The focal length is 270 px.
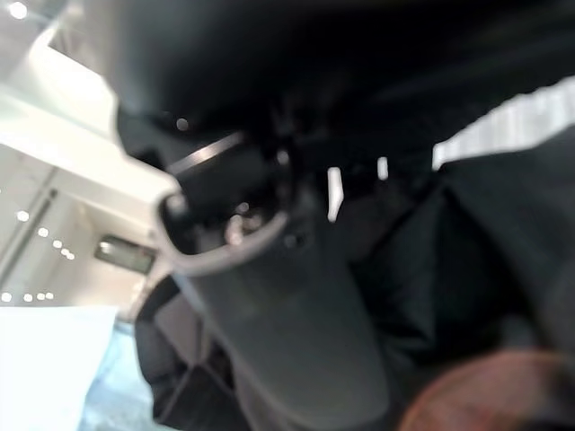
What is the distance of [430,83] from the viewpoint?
57mm

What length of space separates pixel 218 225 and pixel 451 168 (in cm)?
8.6

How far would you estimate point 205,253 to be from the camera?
0.076m

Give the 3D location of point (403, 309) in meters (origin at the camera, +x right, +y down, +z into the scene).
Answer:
(0.039, 0.028, 0.091)

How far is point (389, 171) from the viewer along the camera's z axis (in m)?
0.099

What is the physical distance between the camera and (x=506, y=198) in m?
0.096

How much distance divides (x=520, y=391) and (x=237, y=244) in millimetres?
100

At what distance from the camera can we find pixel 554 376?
0.083 metres

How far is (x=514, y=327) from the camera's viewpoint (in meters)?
0.087

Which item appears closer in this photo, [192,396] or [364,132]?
[364,132]

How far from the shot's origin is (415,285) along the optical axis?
0.090 metres

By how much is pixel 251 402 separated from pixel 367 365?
0.141 ft

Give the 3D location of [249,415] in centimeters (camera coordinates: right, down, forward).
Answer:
(-1.4, 6.9, 9.8)

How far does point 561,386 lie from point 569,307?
2.7 cm

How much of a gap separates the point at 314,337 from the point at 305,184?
0.146 ft

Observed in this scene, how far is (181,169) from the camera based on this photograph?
0.232ft

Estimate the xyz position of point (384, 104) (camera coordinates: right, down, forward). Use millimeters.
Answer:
(23, -28, 63)

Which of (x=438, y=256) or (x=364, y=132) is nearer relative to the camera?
(x=364, y=132)

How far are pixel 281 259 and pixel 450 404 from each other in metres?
0.075

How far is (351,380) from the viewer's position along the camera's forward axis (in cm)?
8.4

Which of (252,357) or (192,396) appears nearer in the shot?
(252,357)
